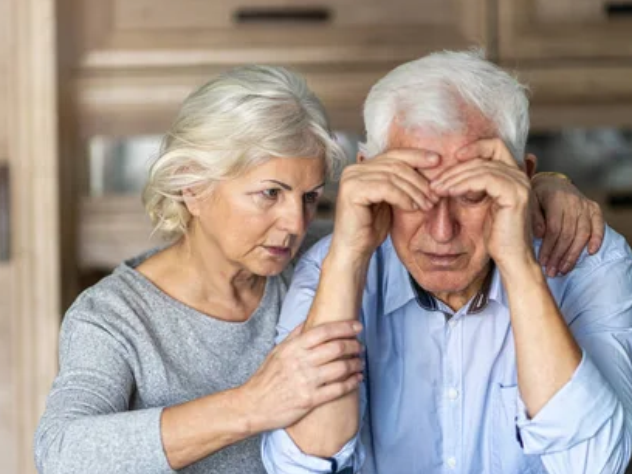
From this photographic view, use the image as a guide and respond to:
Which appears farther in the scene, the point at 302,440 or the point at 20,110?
the point at 20,110

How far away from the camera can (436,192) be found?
1.48 metres

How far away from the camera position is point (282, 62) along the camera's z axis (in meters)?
2.94

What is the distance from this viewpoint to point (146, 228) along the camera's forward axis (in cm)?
301

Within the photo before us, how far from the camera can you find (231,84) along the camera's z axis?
1.75 m

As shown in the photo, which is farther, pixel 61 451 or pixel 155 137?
pixel 155 137

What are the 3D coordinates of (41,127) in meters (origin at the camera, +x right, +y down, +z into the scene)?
(-0.65, -0.26, 2.86)

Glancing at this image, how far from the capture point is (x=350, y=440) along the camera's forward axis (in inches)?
57.3

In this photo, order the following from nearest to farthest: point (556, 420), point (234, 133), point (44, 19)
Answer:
point (556, 420)
point (234, 133)
point (44, 19)

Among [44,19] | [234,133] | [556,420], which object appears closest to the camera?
[556,420]

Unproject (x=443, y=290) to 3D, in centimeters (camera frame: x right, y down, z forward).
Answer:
(17, 7, 161)

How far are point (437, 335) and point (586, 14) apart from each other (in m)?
1.49

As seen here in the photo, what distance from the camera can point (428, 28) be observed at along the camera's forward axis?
294cm

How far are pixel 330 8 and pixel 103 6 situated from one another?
22.0 inches

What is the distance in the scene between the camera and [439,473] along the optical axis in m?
1.67

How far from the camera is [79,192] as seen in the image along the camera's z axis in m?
3.00

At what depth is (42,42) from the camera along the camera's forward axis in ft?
9.36

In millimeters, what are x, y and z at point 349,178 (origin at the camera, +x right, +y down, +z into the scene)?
(41, -72, 1486)

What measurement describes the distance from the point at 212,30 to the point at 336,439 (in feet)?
5.58

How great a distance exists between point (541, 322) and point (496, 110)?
0.31 meters

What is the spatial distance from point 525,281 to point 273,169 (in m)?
0.45

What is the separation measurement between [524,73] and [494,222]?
1541 mm
